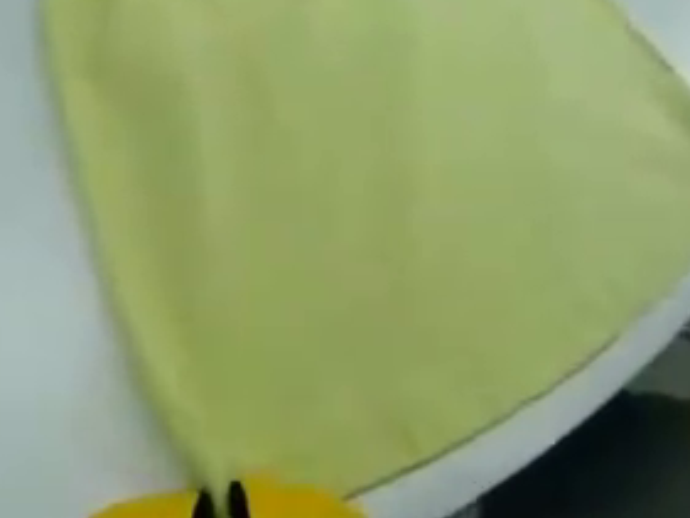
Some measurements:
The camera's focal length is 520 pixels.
Operator: Camera distance of pixel column 119, row 57?
Robot: around 15.4 cm
Operator: How far is pixel column 411, row 119 from where the picture was taken?
Robot: around 18.4 cm
Operator: does the camera sit more than 8.8 cm from pixel column 553, row 438
Reply YES or NO.
Robot: YES
Operator: Need depth of pixel column 629, row 381 from the camera.
Robot: around 18.7 cm
Operator: what depth is pixel column 563, row 8 at
Robot: around 27.4 cm
